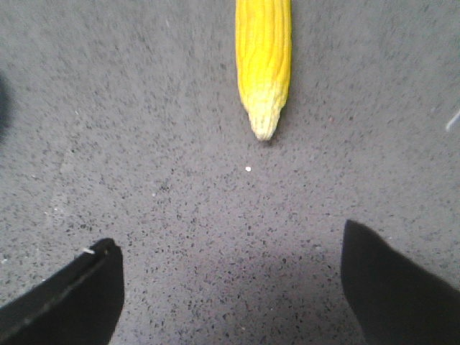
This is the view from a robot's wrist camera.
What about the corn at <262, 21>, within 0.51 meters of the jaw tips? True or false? true
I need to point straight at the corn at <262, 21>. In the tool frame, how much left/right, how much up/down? right 0.024 meters, up 0.078 meters
